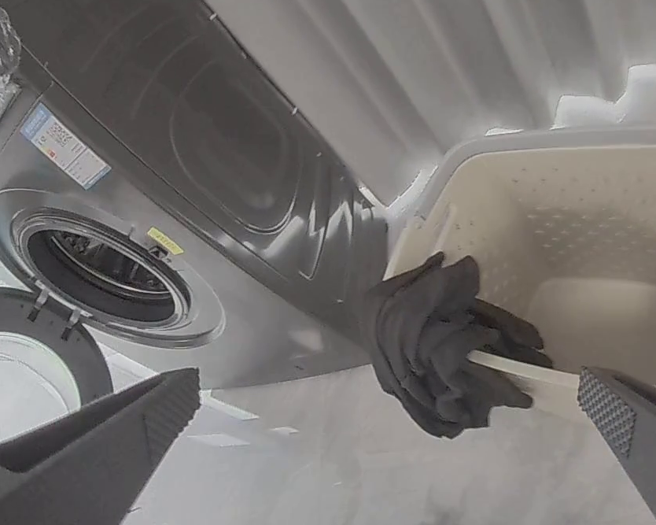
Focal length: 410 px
Depth check: which is nearer the camera, pixel (347, 236) or pixel (349, 498)?
Answer:
pixel (349, 498)
In this image, which is closer: pixel (68, 120) or pixel (411, 57)?
Answer:
pixel (68, 120)
what is distance of pixel (550, 203) to the camera
Answer in cm.
Answer:
49.2 cm
Which is closer to the camera if you compare pixel (386, 208) and pixel (482, 341)?
Answer:
pixel (482, 341)
In three-dimensional space, how far apart are pixel (68, 120) and pixel (347, 236) in cm?
Answer:
55.4 cm
